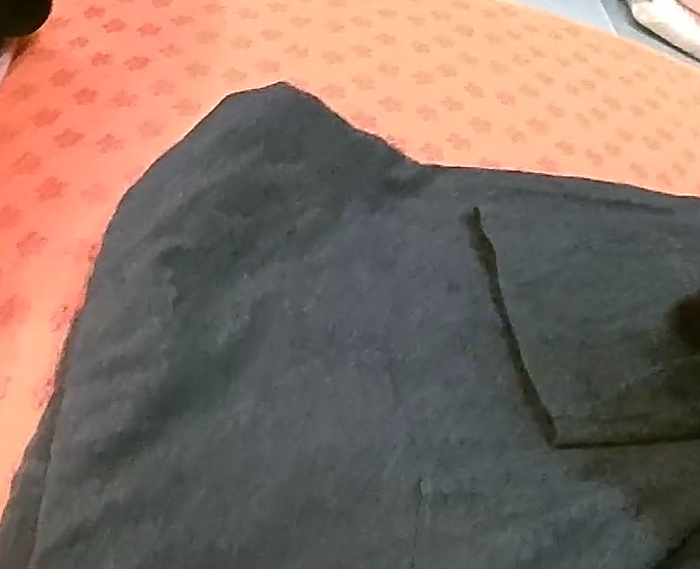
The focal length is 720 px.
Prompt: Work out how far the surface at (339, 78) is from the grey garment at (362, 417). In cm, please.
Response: Roughly 18.9 centimeters

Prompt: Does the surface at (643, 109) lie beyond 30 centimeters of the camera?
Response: Yes

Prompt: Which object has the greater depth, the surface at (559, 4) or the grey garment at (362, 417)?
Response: The surface at (559, 4)

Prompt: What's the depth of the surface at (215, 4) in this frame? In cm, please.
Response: Roughly 36.4 centimeters

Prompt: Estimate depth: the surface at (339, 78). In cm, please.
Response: Roughly 34.4 centimeters

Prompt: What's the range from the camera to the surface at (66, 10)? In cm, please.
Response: Roughly 33.8 centimeters

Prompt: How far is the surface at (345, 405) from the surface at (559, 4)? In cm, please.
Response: Roughly 37.9 centimeters

